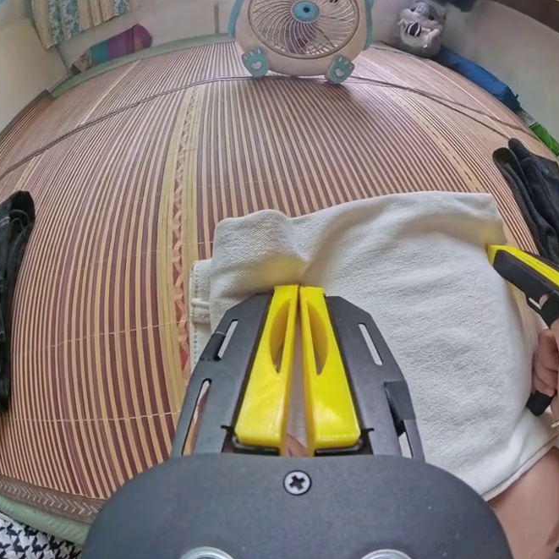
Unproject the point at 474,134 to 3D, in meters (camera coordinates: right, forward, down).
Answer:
(0.482, 0.414, -0.392)

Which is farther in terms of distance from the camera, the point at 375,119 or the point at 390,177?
the point at 375,119

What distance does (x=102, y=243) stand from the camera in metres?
0.239

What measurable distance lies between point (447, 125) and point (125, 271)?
2.240 ft

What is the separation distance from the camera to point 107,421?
16.3 cm

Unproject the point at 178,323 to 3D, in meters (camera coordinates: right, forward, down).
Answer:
(-0.094, 0.208, 0.039)

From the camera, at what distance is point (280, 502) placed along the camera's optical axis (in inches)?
1.54

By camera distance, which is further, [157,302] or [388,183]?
[388,183]

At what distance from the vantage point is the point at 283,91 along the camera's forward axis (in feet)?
1.390

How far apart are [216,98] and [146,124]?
0.474ft

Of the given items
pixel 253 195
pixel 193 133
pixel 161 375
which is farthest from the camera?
pixel 193 133

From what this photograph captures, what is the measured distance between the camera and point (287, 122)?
0.352 meters

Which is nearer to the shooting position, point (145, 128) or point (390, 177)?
point (390, 177)

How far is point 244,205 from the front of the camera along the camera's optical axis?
0.266 meters

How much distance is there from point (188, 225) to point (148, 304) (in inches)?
3.71

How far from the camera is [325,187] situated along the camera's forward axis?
283 mm

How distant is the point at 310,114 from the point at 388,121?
0.516 ft

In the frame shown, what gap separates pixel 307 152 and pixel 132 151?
0.906ft

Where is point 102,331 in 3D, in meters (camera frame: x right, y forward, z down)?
(-0.177, 0.197, 0.046)

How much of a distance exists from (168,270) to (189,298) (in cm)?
4.8

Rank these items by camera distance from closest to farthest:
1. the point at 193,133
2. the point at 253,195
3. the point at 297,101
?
the point at 253,195, the point at 193,133, the point at 297,101

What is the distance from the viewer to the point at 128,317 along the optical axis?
205mm

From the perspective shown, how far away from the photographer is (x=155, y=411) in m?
0.174
